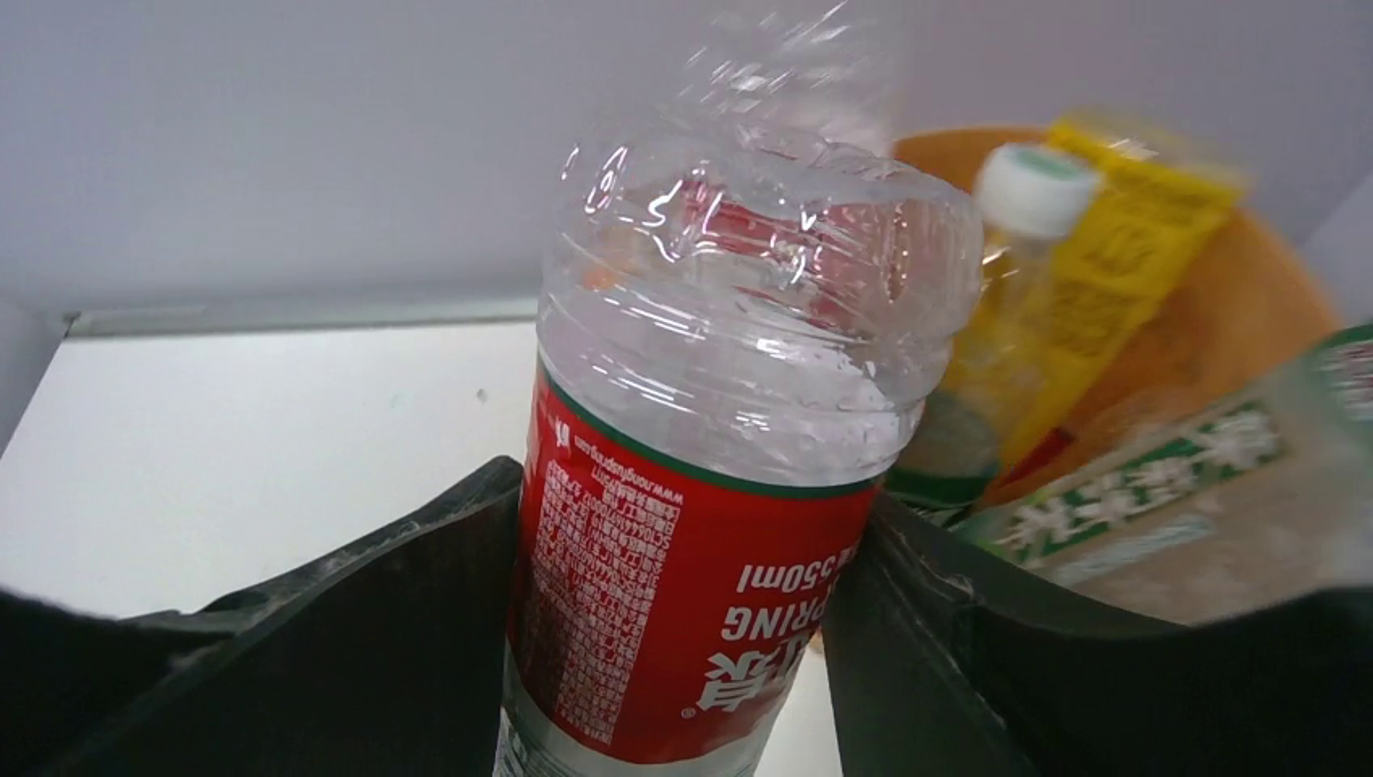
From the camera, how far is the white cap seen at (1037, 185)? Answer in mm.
I'd estimate 211 millimetres.
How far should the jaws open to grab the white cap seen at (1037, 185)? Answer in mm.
33 millimetres, roughly.
